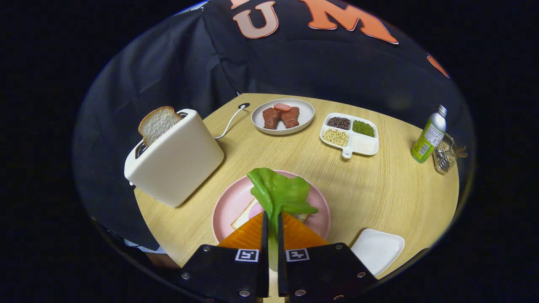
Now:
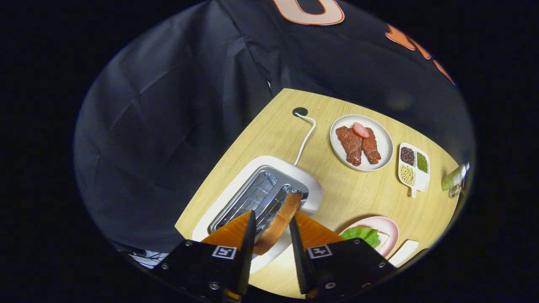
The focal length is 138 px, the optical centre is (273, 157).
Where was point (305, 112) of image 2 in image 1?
[247, 105]
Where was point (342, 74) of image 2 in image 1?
[289, 75]
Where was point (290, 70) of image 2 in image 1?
[256, 81]
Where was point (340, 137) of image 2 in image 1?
[264, 114]
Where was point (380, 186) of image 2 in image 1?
[297, 147]
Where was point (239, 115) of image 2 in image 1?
hidden
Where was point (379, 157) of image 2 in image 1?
[296, 123]
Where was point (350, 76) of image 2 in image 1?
[295, 75]
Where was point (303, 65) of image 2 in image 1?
[262, 74]
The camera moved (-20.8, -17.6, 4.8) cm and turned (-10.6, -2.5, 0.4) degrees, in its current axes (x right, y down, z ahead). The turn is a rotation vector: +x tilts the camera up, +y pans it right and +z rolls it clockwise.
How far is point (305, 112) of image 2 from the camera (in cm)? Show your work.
In image 1: (247, 105)
Lens distortion: too large to triangulate
Depth by eye ≈ 46.4 cm
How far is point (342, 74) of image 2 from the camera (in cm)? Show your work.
In image 1: (289, 75)
Lens distortion: too large to triangulate
Depth by eye ≈ 46.9 cm
